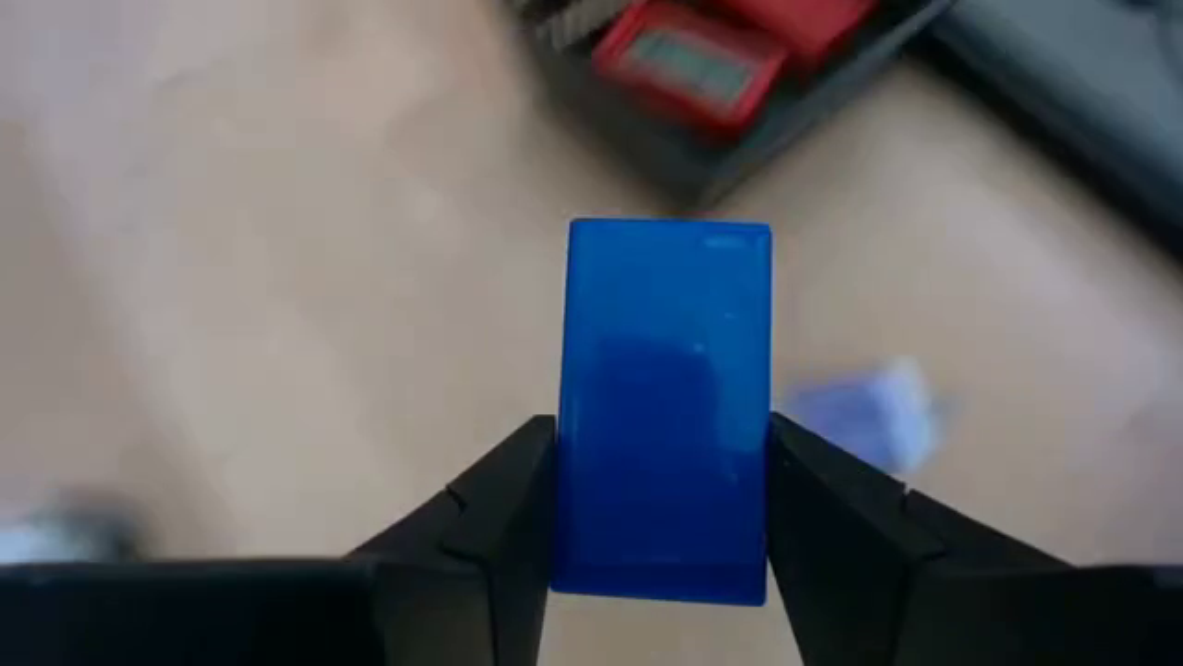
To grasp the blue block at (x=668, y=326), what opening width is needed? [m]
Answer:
Approximately 0.033 metres.
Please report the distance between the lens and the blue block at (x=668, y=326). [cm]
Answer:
Approximately 9.7 centimetres.
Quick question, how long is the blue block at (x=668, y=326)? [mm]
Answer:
Approximately 60 millimetres.
